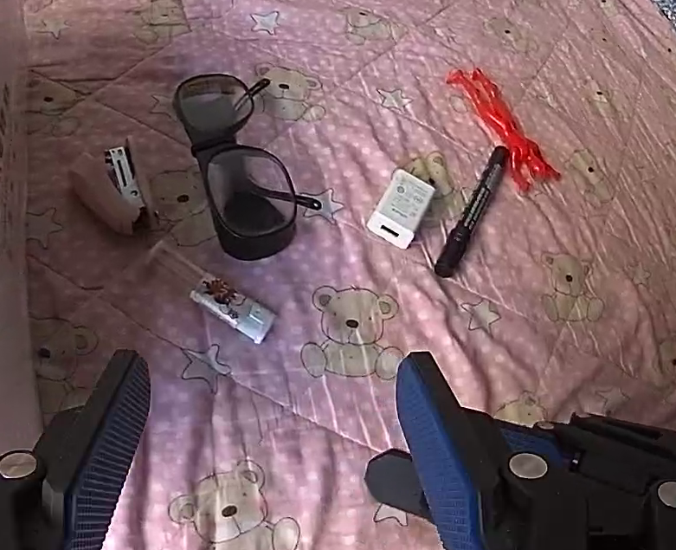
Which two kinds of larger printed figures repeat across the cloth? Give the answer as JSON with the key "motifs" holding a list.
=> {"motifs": ["teddy bears", "stars"]}
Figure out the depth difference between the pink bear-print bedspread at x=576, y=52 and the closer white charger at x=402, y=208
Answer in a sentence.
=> The distance from the camera to the pink bear-print bedspread at x=576, y=52 exceeds that to the white charger at x=402, y=208 by 20.5 centimetres.
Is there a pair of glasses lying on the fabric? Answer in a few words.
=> Yes, there is.
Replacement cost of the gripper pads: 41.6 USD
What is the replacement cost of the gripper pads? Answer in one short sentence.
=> The gripper pads cost 41.6 USD to replace.
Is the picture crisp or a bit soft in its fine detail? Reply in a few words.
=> A bit soft
